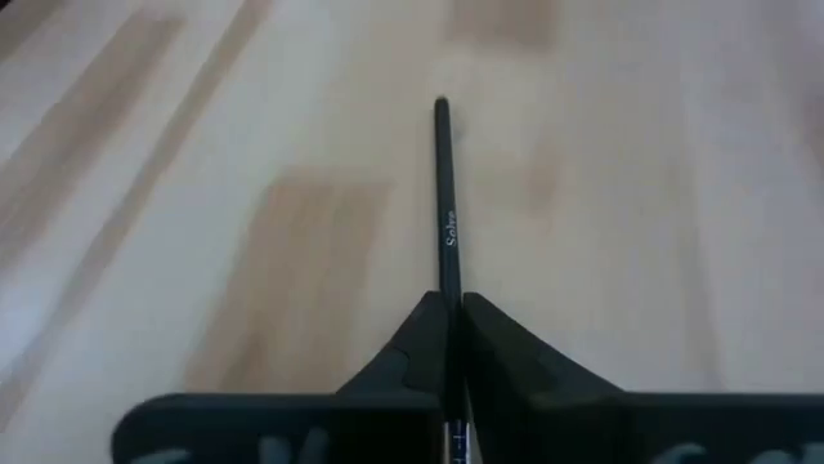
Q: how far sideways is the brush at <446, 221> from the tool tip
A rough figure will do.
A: Left by 2 mm.
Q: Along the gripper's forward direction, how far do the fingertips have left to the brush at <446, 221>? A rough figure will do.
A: 8 mm.
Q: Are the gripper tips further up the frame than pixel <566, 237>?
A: No.
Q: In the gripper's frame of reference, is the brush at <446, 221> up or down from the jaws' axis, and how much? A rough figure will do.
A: Up by 20 mm.
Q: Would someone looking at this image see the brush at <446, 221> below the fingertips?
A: No.
